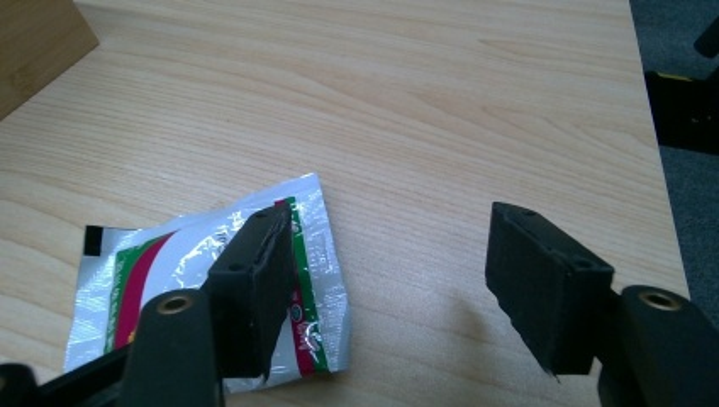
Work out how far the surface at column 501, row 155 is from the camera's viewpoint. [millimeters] 151 mm
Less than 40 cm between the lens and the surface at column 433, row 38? yes
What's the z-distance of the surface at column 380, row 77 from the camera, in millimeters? 183 mm
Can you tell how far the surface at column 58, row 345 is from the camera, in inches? 4.4 in
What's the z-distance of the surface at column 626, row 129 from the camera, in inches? 6.2 in
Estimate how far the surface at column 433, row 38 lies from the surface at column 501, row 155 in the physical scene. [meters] 0.089 m
